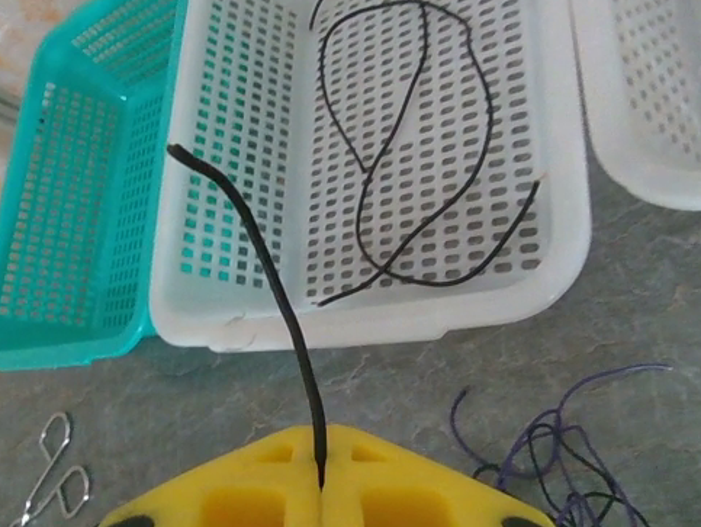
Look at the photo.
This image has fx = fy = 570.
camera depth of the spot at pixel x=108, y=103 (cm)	62
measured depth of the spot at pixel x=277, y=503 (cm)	7
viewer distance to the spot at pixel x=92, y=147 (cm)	60
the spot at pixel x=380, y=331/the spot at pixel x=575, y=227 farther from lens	spot at pixel x=380, y=331
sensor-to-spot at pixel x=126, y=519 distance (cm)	6
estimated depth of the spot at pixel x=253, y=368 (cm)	44
